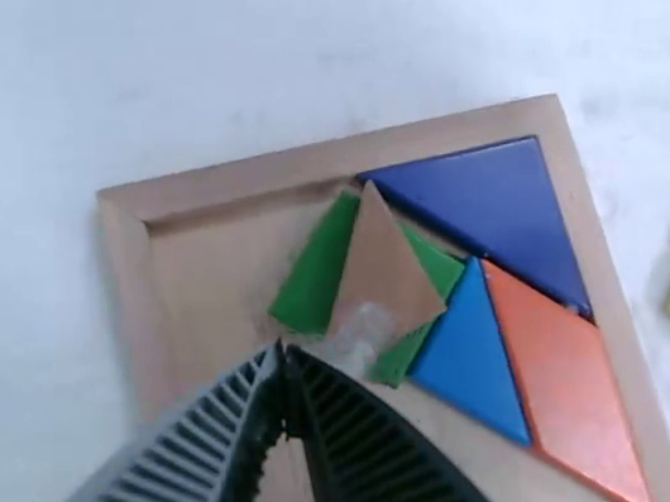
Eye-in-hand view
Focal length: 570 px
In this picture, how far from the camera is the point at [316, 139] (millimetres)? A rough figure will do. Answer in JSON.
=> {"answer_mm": 137}
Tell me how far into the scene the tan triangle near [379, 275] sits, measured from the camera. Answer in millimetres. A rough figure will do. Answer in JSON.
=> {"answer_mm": 124}
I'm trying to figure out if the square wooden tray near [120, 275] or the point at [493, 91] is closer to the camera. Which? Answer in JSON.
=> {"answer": "square wooden tray near [120, 275]"}
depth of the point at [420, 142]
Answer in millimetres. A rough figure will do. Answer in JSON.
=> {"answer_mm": 135}
